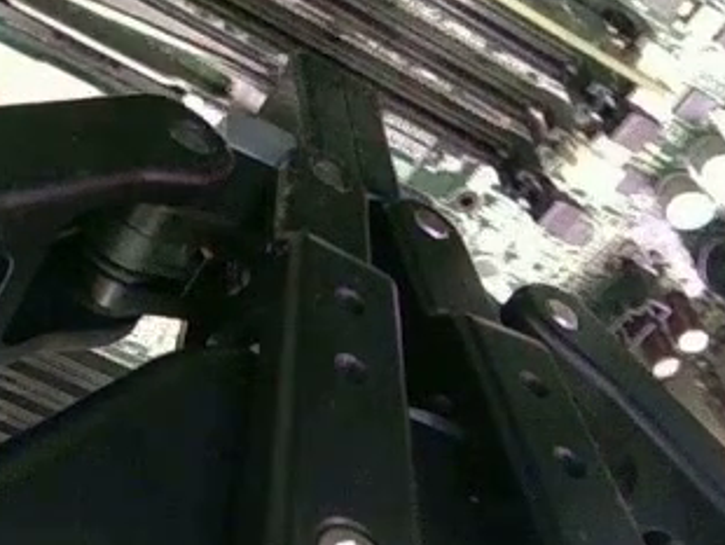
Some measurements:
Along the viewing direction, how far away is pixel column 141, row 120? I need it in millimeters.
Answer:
111 millimeters
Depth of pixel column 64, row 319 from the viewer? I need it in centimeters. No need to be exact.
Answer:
11 centimeters
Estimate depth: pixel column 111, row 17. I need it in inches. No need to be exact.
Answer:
6 inches
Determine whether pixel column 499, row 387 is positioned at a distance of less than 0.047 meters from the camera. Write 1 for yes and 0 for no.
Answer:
0
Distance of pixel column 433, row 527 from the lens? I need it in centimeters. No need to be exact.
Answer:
9 centimeters
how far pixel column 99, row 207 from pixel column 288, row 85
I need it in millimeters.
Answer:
63 millimeters
